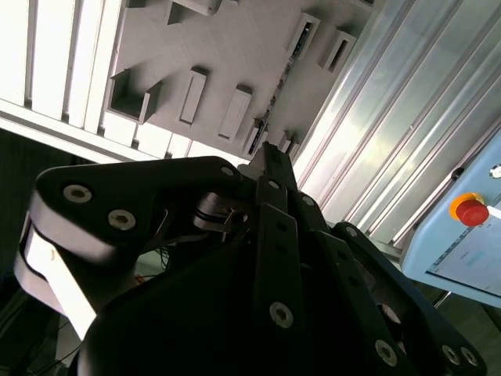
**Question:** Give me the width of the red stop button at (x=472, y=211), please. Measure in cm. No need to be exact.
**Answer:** About 3 centimeters, judging by the image.

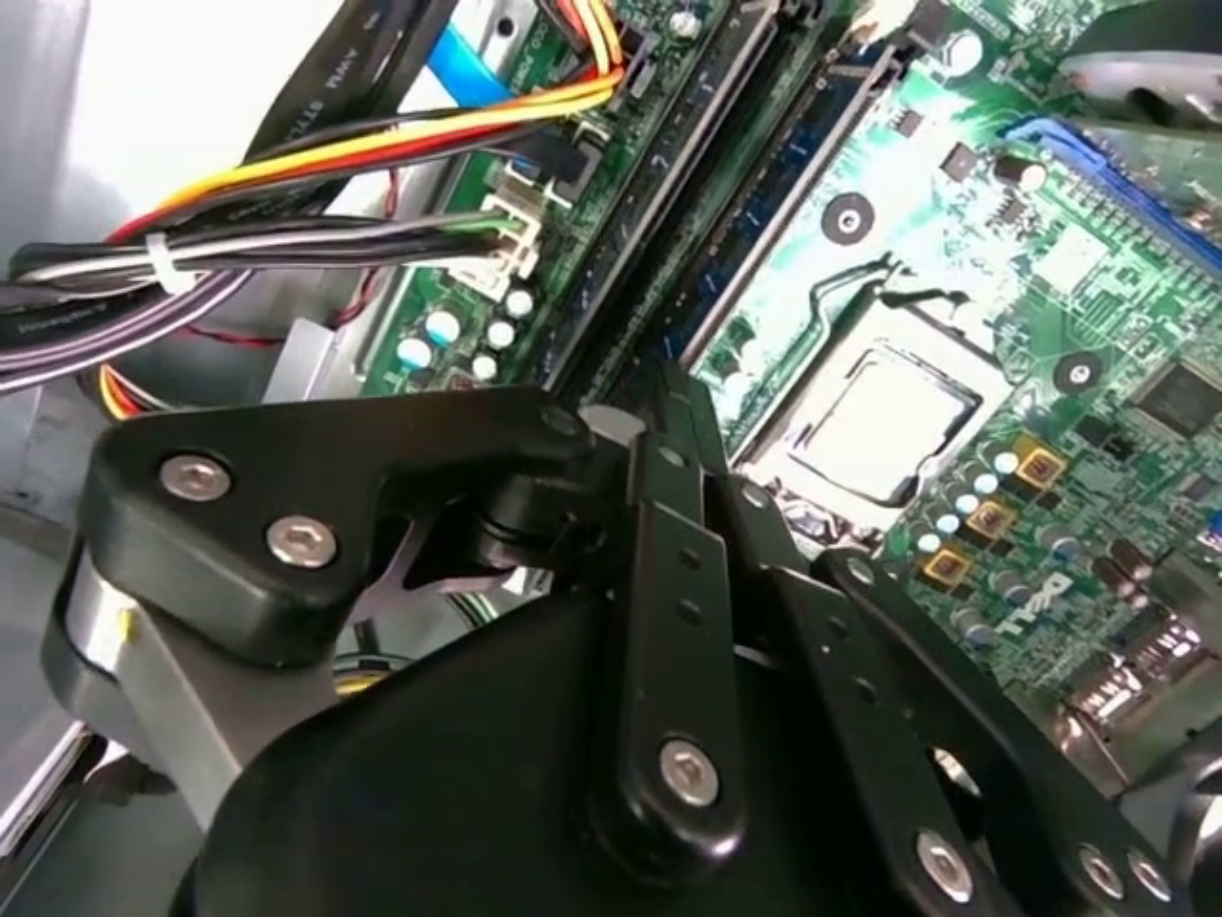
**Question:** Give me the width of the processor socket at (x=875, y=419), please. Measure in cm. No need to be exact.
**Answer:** About 5 centimeters, judging by the image.

